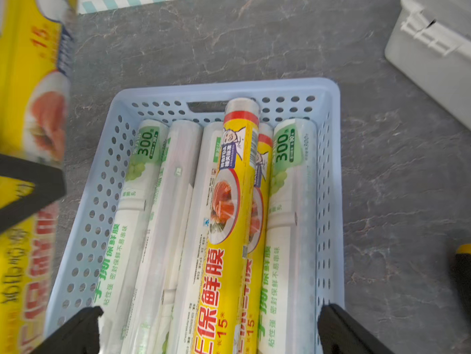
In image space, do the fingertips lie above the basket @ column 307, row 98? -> No.
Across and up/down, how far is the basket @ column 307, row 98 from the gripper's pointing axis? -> 10 cm right and 7 cm up.
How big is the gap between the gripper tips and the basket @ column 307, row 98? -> About 23 cm.
